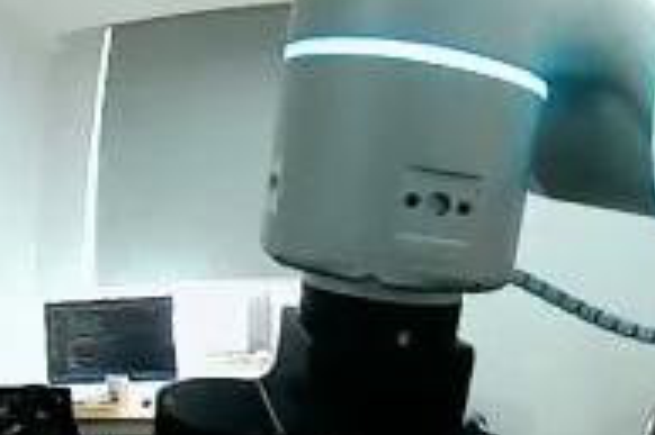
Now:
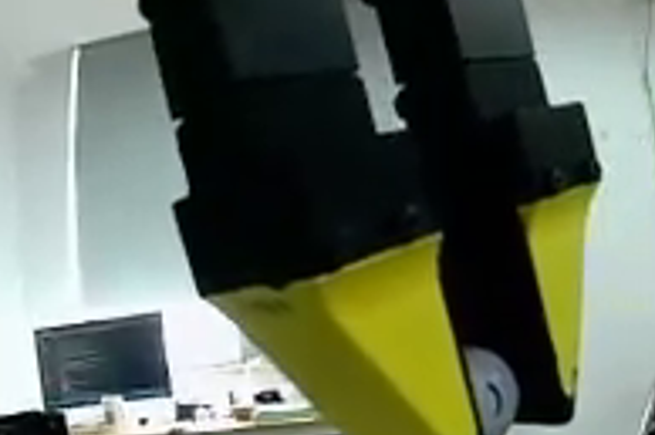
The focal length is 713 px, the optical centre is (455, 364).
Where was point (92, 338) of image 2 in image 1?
[102, 316]
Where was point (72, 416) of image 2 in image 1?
[77, 392]
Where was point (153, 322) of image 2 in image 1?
[163, 305]
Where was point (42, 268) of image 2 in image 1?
[57, 243]
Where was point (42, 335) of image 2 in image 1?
[53, 309]
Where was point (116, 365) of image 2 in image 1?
[123, 345]
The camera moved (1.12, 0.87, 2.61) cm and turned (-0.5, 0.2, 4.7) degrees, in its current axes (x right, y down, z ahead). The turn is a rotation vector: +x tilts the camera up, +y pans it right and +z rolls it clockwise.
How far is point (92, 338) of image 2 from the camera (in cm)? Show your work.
In image 1: (102, 316)
Lens distortion: too large to triangulate
Depth ≈ 261.2 cm
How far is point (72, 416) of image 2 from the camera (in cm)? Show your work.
In image 1: (77, 392)
Lens distortion: too large to triangulate
Depth ≈ 252.6 cm
